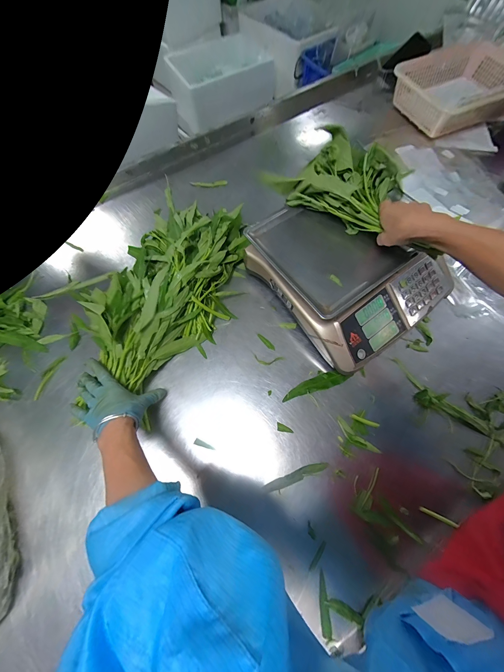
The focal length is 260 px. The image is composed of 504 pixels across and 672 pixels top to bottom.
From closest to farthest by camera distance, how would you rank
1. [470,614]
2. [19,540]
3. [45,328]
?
[470,614], [19,540], [45,328]

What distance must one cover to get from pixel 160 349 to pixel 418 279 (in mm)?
537

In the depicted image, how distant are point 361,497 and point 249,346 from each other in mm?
333

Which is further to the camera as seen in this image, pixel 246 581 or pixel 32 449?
pixel 32 449

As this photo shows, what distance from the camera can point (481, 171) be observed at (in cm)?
70.3

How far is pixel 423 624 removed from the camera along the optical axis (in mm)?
153

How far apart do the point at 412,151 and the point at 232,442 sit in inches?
36.29

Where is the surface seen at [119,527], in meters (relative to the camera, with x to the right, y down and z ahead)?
(-0.123, 0.177, 0.236)

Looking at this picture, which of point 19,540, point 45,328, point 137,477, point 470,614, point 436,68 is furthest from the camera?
point 436,68

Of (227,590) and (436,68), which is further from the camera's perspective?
(436,68)

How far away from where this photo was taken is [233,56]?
1.287 metres

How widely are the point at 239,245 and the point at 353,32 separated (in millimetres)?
1199

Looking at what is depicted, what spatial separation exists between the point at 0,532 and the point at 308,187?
0.782 meters

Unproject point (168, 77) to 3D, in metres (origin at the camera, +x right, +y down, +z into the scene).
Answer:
(-0.408, -1.265, 1.251)

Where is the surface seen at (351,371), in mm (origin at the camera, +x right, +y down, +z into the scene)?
(189, 68, 484)

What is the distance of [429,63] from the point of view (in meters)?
0.717

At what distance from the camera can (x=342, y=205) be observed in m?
0.475

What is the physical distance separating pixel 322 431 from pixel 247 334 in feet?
0.795

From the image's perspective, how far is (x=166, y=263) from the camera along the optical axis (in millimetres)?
566

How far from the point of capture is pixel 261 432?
48.4cm

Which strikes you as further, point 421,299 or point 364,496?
point 421,299

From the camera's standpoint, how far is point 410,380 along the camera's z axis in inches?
20.03

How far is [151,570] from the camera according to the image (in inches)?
7.64
